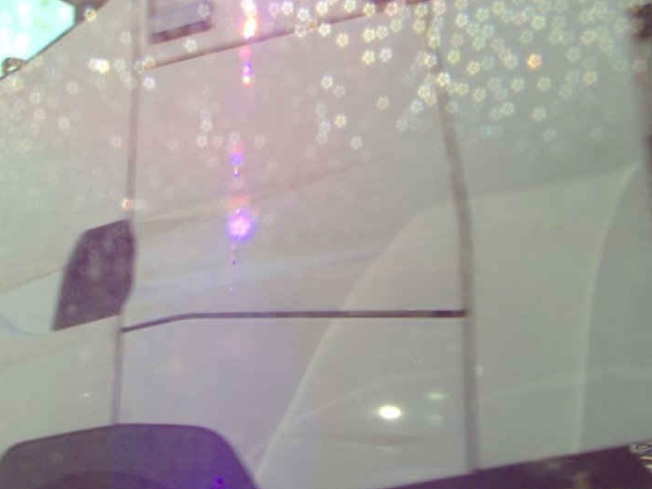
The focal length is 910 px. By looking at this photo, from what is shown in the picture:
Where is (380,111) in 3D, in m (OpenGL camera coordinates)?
(0.12, 0.30, -2.21)

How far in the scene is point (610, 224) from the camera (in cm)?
194

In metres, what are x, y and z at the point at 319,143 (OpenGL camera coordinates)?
(-0.02, 0.23, -2.26)

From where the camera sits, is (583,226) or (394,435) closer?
(583,226)

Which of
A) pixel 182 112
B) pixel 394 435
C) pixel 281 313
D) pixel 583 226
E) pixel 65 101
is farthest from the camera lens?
pixel 65 101

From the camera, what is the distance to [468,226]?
2087mm

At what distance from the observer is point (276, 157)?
7.57 ft

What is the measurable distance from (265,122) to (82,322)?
76 cm

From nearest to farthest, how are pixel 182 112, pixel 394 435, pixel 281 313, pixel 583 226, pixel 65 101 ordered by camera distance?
pixel 583 226, pixel 394 435, pixel 281 313, pixel 182 112, pixel 65 101

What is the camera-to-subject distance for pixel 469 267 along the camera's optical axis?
6.86 ft

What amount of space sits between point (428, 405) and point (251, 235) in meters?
0.62

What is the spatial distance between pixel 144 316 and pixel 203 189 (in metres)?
0.37

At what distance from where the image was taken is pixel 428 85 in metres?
2.18

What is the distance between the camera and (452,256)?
212cm

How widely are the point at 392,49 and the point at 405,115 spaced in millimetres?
151

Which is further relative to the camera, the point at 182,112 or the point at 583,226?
the point at 182,112

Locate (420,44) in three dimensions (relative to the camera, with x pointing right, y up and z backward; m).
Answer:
(0.21, 0.43, -2.17)

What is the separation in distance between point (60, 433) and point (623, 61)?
66.0 inches

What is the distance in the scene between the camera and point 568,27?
201 centimetres

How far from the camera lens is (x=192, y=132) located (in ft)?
7.97

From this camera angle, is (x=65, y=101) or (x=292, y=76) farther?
(x=65, y=101)

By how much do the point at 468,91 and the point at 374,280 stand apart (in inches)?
17.8

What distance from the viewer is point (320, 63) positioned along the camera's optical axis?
2.28 m
